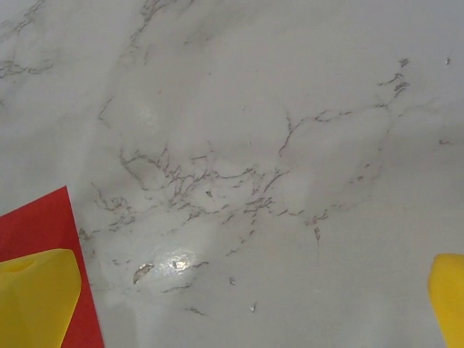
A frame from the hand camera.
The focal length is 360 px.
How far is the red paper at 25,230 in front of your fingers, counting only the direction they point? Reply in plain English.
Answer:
In the pointing direction, the distance still to close between the jaws and the red paper at 25,230 is 0.09 m.
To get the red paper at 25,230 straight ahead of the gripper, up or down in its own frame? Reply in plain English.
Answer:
In gripper coordinates, pointing straight at the red paper at 25,230 requires the gripper to move down.
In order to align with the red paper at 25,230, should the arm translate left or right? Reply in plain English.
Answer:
To bring the tool in line with the red paper at 25,230, nudge it left.
